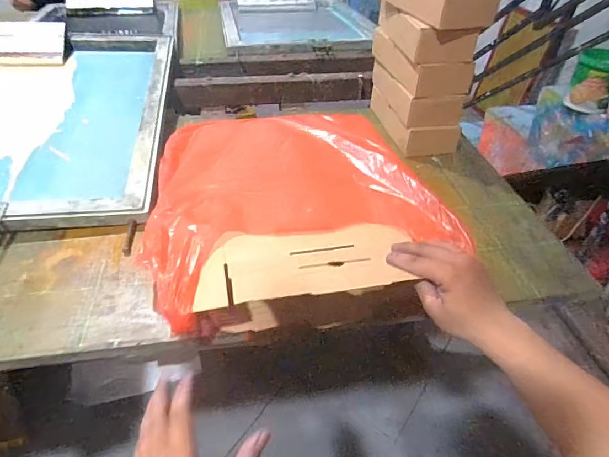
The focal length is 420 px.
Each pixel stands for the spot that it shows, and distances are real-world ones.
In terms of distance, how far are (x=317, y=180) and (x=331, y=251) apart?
181mm

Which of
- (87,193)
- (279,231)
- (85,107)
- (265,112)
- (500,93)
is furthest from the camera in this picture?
(500,93)

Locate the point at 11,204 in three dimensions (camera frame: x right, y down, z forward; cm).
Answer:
(-44.7, -3.7, 63.6)

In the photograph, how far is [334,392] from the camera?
1326 mm

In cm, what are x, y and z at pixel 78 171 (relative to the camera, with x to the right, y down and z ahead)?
(-38.6, -9.7, 71.1)

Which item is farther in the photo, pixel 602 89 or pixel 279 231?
pixel 602 89

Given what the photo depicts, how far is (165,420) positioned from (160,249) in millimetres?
215

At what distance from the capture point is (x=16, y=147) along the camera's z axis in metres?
0.779

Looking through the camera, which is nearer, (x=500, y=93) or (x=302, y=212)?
(x=302, y=212)

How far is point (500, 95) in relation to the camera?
217.9 centimetres

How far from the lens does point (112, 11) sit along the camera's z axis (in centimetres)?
162.7

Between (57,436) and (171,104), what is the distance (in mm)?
1129

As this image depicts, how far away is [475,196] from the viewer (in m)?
0.748

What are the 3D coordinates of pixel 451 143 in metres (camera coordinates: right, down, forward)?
(0.291, -0.167, 0.824)

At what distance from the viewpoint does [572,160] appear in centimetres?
156.8

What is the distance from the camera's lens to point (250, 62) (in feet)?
3.733

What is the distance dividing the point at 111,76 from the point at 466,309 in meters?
0.923

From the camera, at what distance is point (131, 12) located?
1.607 metres

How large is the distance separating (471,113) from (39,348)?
96.85 inches

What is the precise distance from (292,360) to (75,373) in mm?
733

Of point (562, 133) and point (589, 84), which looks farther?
point (562, 133)

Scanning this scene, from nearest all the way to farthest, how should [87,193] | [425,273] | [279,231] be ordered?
1. [425,273]
2. [279,231]
3. [87,193]

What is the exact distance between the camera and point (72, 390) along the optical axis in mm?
1383
